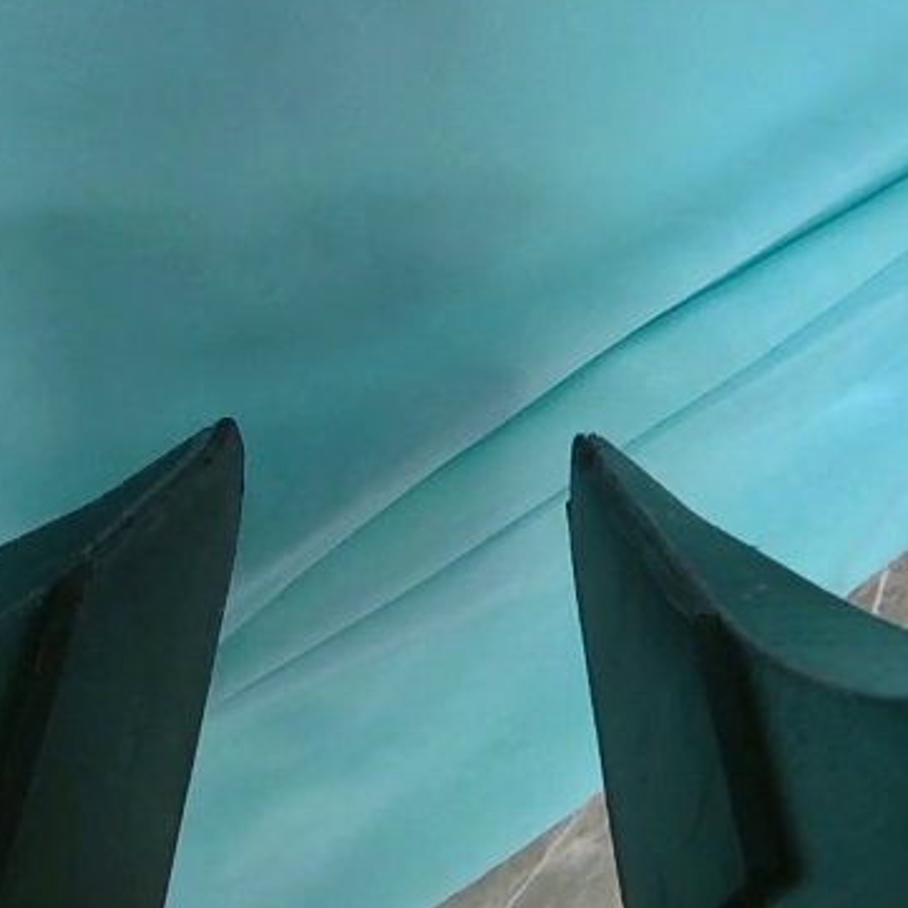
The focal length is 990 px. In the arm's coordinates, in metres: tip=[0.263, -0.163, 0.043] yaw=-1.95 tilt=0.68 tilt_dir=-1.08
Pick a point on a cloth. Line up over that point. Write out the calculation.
Cloth: pixel (471, 154)
Going straight down, the gripper lands at: (338, 388)
Error right in the image ~ 0.029 m
Error up in the image ~ 0.036 m
Image right, in the arm's axes = (cos(yaw), sin(yaw)) = (cos(-1.95), sin(-1.95)) = (-0.370, -0.929)
Image up, in the arm's axes = (-sin(yaw), cos(yaw)) = (0.929, -0.370)
Move = error right * image right + error up * image up = 0.029 * (-0.370, -0.929) + 0.036 * (0.929, -0.370) = (0.023, -0.040) m
New position = tip + move = (0.263, -0.163) + (0.023, -0.040) = (0.286, -0.203) m
Distance to move = sqrt(0.023**2 + (-0.040)**2) = 0.046 m
Lined up to begin with (within 0.02 m)? 0.046 >= 0.02, so no
